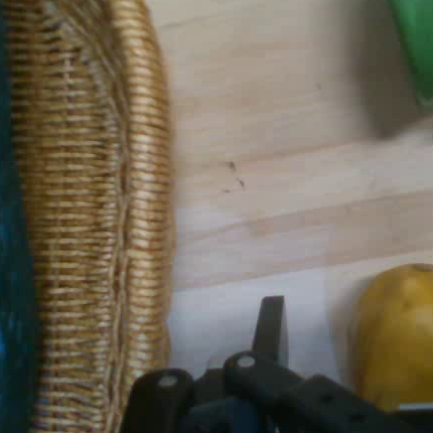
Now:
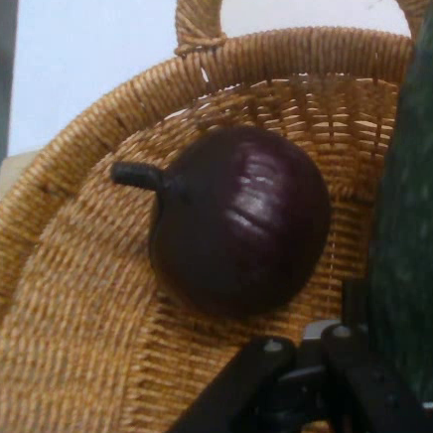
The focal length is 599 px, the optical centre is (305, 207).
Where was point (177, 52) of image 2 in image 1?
out of view
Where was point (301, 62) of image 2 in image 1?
out of view
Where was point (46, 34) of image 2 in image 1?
out of view
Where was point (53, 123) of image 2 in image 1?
out of view
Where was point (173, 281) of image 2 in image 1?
out of view
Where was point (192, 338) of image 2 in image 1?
out of view
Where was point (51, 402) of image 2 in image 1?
out of view
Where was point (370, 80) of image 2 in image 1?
out of view
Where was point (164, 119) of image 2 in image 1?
out of view
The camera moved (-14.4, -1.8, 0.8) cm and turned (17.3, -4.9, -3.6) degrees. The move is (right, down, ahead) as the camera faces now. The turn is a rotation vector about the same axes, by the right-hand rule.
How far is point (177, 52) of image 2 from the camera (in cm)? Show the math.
Match in image 1: out of view, so can't triangulate
Depth ~ 24.1 cm
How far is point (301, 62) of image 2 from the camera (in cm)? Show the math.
Match in image 1: out of view, so can't triangulate
Depth ~ 24.5 cm
